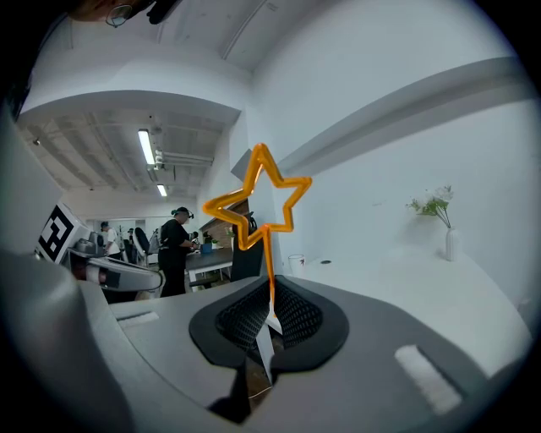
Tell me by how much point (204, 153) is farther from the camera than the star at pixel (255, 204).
168 centimeters
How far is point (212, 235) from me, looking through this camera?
332 centimeters
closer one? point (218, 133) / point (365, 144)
point (365, 144)
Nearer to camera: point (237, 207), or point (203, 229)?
point (237, 207)
